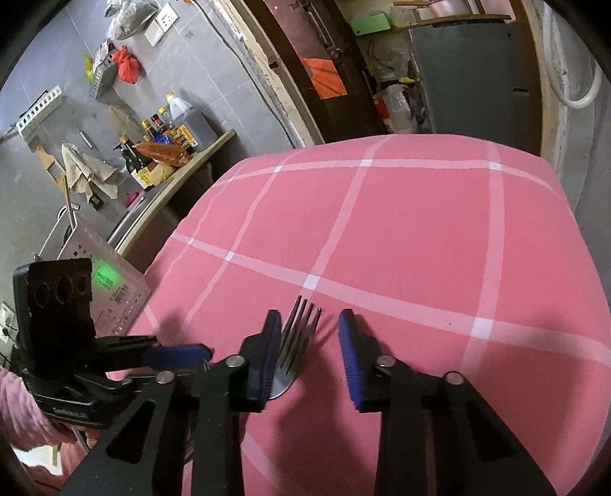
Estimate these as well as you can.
Compute the depth of the surface at 203,221 in camera coordinates. A rough figure will do. Write numbers in words.
Twenty-eight centimetres
Need to know if the surface at 141,326 is further from the camera than the surface at 240,119. (yes/no)
No
how far is it the surface at 503,307 to the surface at 235,394
A rough figure will do. Write numbers in words.
Eleven centimetres
Could you estimate how far the surface at 235,394 is from the camera? A rough figure will do. Write numbers in words.
Six centimetres
